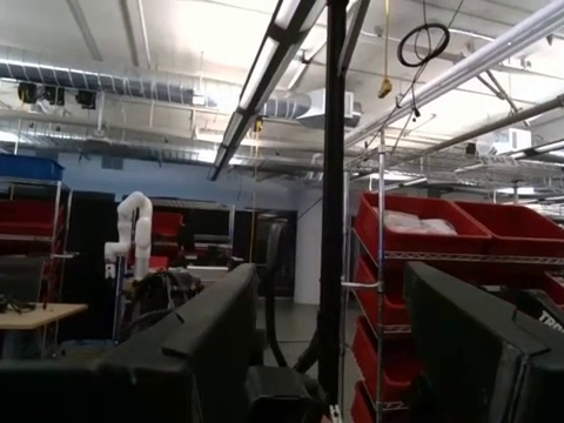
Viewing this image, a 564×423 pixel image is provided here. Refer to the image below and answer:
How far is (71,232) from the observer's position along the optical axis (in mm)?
3508

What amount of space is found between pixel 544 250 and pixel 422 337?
2.17m

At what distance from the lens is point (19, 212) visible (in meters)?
3.23

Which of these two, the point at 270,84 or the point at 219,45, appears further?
the point at 219,45

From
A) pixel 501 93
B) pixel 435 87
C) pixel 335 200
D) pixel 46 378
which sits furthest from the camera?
pixel 501 93

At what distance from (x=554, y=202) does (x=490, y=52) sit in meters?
3.15

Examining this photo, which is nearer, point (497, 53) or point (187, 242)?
point (497, 53)

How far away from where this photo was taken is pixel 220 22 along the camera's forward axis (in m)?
3.11

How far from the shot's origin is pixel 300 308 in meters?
5.28

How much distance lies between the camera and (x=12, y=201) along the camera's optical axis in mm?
3252

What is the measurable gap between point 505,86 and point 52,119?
15.219 ft

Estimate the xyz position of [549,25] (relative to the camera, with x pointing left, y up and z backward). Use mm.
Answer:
(-1517, 1057, -2108)

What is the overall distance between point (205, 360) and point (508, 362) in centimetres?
5.0

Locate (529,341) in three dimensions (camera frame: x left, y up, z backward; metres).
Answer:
(-0.041, -0.021, -0.061)

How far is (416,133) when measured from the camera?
172.84 inches

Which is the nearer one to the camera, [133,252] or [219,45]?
[133,252]

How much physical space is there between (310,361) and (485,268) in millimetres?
1452

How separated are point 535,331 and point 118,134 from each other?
507.5cm

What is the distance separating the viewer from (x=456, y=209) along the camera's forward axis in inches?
77.58

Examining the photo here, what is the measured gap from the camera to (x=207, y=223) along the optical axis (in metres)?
3.97

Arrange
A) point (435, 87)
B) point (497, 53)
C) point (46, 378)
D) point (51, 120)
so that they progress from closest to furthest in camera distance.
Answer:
1. point (46, 378)
2. point (497, 53)
3. point (435, 87)
4. point (51, 120)

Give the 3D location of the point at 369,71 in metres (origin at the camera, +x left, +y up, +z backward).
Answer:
(-0.797, 1.276, -3.441)

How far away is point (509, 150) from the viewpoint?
13.617 feet
